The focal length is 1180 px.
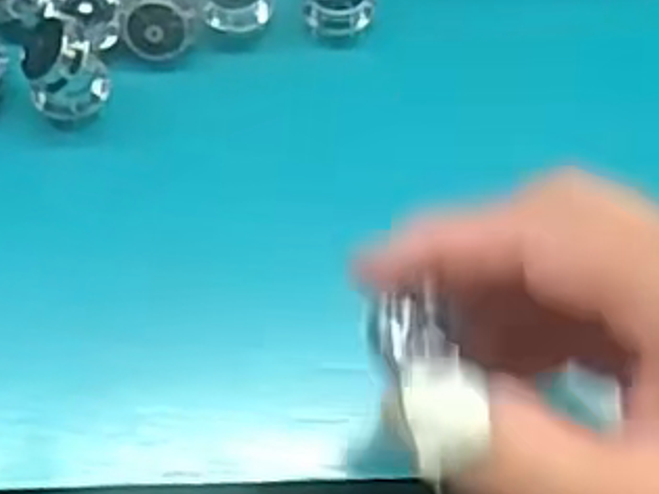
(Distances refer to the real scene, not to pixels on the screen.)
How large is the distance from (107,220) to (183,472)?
8.4 centimetres

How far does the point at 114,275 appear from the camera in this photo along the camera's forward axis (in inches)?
13.98

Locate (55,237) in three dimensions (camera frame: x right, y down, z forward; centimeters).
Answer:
(-8.4, -0.3, 35.9)

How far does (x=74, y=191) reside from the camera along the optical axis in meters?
0.37

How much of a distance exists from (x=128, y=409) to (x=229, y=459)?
32mm

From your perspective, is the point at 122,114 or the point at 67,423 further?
the point at 122,114

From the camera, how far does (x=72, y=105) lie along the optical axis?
36.8 centimetres

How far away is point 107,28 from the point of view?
386 mm

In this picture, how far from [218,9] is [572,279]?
184 millimetres

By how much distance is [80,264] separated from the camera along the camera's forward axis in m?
0.36

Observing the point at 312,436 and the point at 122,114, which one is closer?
the point at 312,436

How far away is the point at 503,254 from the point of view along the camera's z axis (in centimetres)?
25.8

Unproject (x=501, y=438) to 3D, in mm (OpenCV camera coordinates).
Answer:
(34, 38, 242)

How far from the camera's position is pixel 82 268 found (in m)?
0.35

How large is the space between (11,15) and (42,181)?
6.3cm

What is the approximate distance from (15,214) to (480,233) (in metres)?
0.17

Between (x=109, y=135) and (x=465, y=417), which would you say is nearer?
(x=465, y=417)

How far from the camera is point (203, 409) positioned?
33.7 centimetres

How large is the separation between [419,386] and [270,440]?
87 millimetres

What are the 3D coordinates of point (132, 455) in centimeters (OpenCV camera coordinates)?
(-5.4, 5.7, 32.5)

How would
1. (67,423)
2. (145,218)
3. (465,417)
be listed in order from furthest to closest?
(145,218)
(67,423)
(465,417)

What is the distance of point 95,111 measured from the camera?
0.38 metres

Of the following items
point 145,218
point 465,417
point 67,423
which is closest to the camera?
point 465,417
